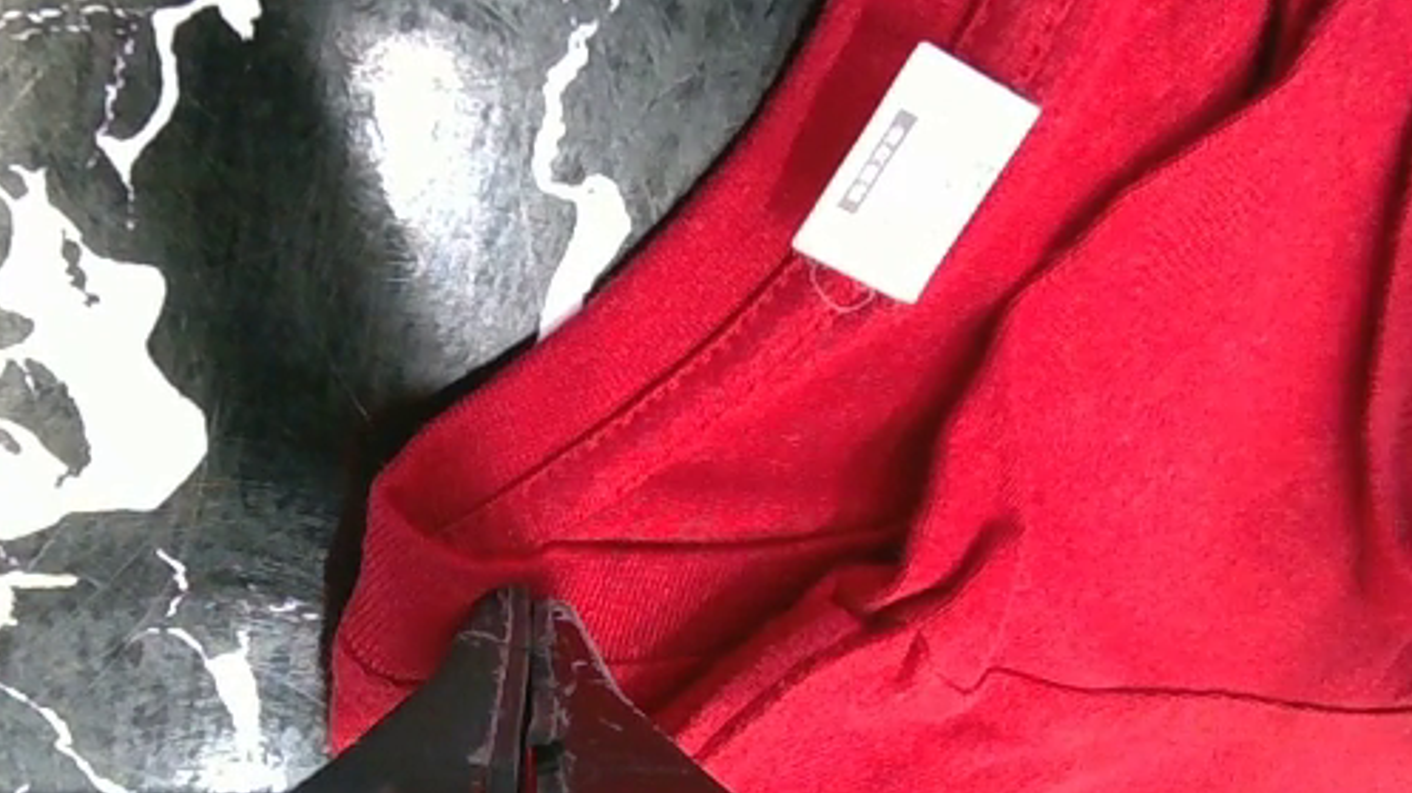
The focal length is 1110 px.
**If a spotlight crossed the photo starting at the right edge, would it light the red cloth seen at 1069,538 before or after lighting the centre?**
before

**In a horizontally flipped print of this photo, which half, right or left, should you tell a friend to check for the white label seen at 944,135?**
left

